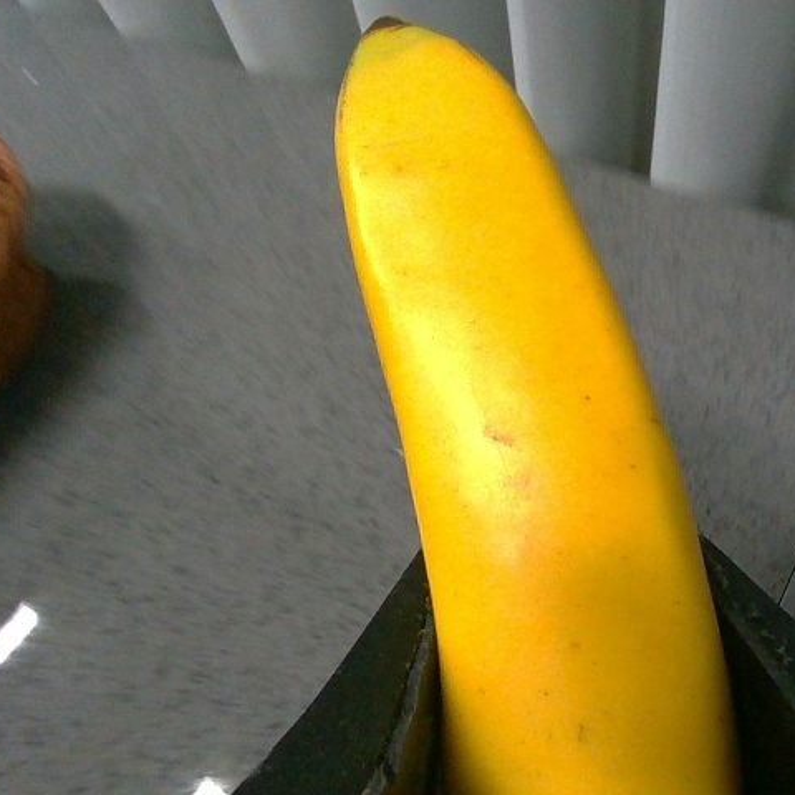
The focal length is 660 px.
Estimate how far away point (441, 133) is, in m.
0.09
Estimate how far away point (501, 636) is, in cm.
6.8
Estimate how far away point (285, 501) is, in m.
0.28
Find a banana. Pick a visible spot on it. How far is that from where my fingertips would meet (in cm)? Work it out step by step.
Where the fingertips would meet: pixel (538, 553), depth ≈ 10.0 cm
Banana: pixel (519, 431), depth ≈ 7.4 cm
Ahead = object depth - fingertip depth = 7.4 - 10.0 = -2.6 cm
Right of the fingertips ≈ -0.4 cm
Down from the fingertips ≈ -2.0 cm
Straight-line distance = sqrt(ahead^2 + right^2 + down^2) = sqrt((-2.6)^2 + (-0.4)^2 + (-2.0)^2) = 3.3 cm
